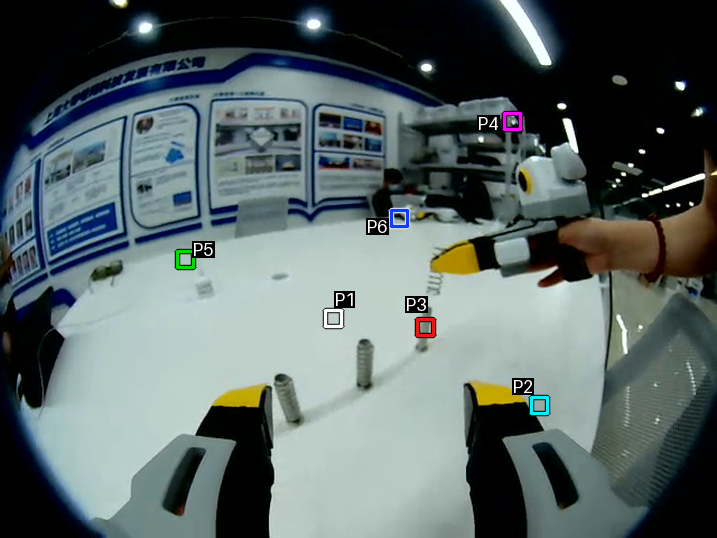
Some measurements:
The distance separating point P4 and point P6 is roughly 70.7 in.
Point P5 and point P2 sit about 38.1 in from each other.
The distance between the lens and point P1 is 13.9 in.
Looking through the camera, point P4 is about 66.5 in away.
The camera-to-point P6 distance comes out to 55.7 in.
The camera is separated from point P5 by 26.0 in.
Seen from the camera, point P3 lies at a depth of 10.6 in.
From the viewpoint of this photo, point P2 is 6.7 in away.
